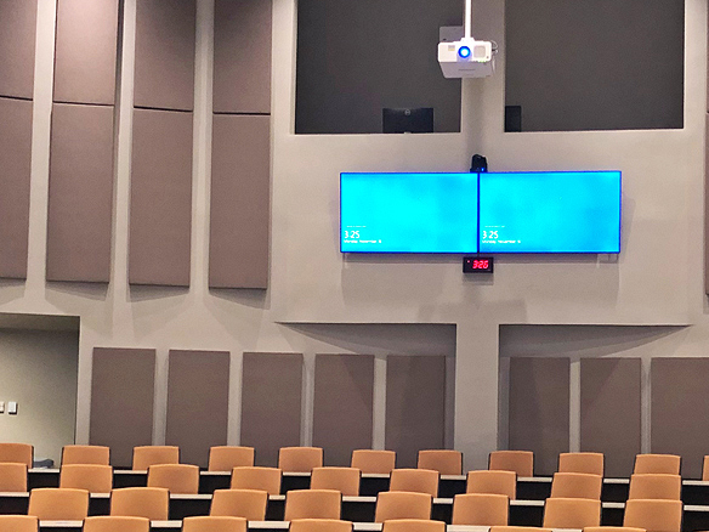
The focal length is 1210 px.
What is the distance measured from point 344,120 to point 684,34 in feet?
13.5

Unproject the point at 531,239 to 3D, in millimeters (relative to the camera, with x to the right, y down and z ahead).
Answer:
(1859, -272, 12635)

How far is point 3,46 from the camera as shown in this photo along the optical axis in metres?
13.2

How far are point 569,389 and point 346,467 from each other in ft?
8.44

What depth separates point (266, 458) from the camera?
13.0m

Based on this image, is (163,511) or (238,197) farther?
(238,197)

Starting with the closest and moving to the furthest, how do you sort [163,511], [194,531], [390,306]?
1. [194,531]
2. [163,511]
3. [390,306]

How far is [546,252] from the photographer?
12.6 m

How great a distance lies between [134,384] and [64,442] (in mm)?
1894

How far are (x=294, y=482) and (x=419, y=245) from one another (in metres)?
2.99

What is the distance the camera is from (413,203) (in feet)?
42.3

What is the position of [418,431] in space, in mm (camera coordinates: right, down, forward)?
(689, 1785, 12922)

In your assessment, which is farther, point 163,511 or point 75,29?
point 75,29

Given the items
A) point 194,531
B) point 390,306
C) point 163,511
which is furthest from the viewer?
point 390,306

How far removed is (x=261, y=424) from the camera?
13.0 meters

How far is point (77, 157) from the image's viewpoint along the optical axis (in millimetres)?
13261

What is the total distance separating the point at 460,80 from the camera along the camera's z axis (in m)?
13.8

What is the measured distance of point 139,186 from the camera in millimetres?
13302

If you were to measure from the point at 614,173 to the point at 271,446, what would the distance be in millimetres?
4658

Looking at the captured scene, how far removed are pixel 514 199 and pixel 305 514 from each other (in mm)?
4985

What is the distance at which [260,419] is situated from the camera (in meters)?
13.0

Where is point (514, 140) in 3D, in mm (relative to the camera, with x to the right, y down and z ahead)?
(1710, -1335, 12917)

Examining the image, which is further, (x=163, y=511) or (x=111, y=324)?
(x=111, y=324)
